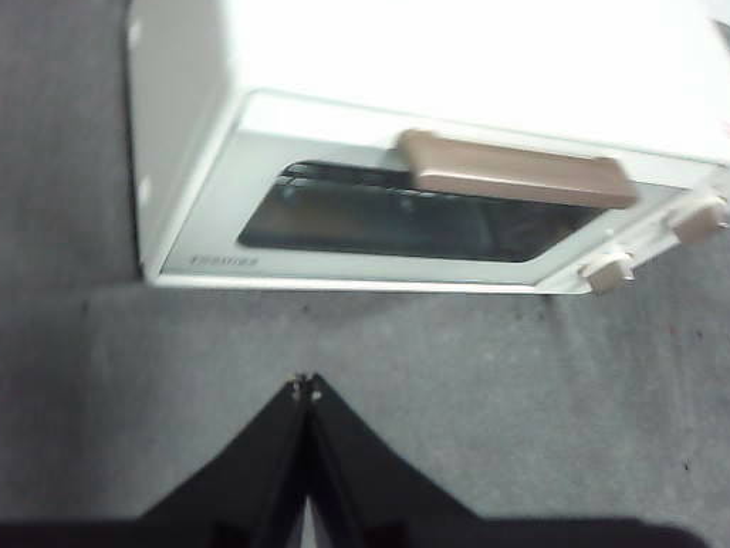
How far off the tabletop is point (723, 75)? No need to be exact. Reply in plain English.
It's 8 inches up.
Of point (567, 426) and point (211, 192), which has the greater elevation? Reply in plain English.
It's point (211, 192).
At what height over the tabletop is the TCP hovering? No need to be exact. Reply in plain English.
The tips are 10 inches up.
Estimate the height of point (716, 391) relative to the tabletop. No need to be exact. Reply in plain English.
It's 0 inches up.
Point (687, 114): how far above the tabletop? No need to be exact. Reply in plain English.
Its height is 8 inches.
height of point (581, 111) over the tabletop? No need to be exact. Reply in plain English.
It's 8 inches up.
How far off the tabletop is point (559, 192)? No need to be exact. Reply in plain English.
It's 7 inches up.
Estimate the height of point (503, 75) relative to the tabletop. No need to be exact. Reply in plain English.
Its height is 8 inches.
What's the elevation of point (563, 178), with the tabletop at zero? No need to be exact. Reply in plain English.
Its height is 7 inches.
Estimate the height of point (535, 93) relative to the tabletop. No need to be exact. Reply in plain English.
It's 8 inches up.
